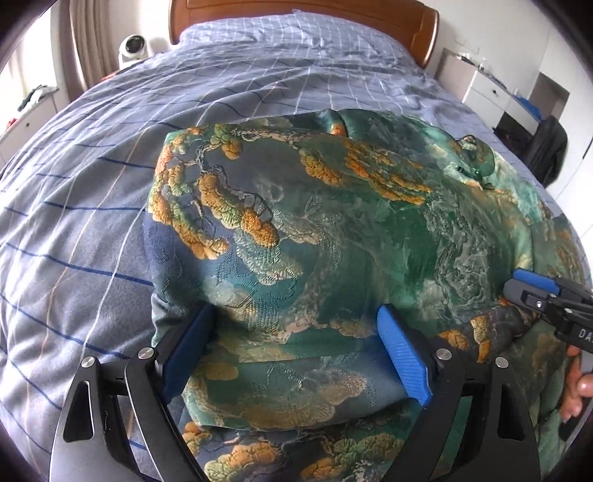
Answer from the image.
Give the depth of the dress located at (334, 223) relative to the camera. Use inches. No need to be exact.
approx. 4 inches
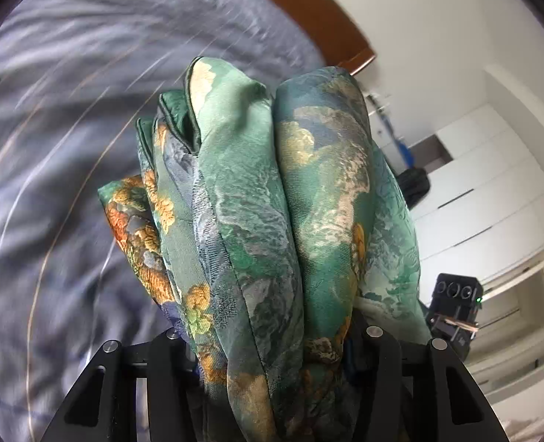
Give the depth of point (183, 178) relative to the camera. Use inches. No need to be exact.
approx. 3 inches
